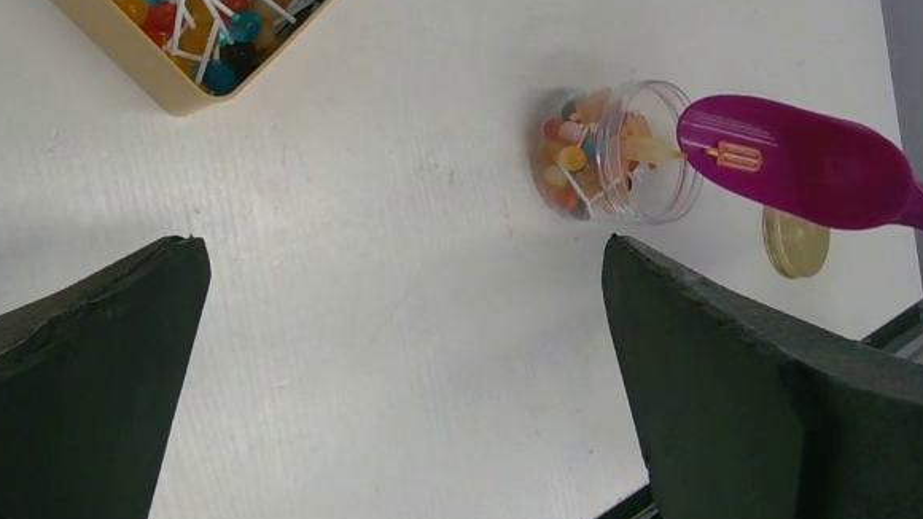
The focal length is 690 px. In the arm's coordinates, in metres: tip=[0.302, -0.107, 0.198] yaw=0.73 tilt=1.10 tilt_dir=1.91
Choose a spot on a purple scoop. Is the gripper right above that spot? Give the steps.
Purple scoop: pixel (798, 159)
Where the gripper would land: (154, 242)
Error right in the picture ≈ 0.289 m
Error up in the picture ≈ 0.042 m
Picture right, in the arm's axes = (cos(yaw), sin(yaw)) = (cos(0.73), sin(0.73)) = (0.745, 0.667)
Picture up, in the arm's axes = (-sin(yaw), cos(yaw)) = (-0.667, 0.745)
Move = error right * picture right + error up * picture up = 0.289 * (0.745, 0.667) + 0.042 * (-0.667, 0.745) = (0.187, 0.224) m
New position = tip + move = (0.302, -0.107) + (0.187, 0.224) = (0.489, 0.117) m
Length of the move = sqrt(0.187^2 + 0.224^2) = 0.292 m
Lined up (within 0.02 m)? 0.292 >= 0.02, so no
